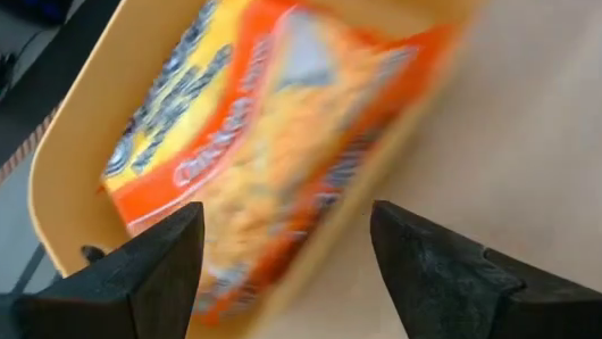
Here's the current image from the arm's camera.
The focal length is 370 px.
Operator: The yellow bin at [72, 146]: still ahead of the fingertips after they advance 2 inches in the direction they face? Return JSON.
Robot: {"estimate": true}
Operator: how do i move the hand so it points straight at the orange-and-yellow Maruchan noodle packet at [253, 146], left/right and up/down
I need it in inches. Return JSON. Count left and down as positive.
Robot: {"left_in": 0.4, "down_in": -0.6}
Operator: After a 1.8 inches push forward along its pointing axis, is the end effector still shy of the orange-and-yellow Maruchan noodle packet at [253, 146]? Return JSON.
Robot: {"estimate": false}
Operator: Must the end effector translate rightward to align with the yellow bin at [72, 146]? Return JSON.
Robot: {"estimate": false}
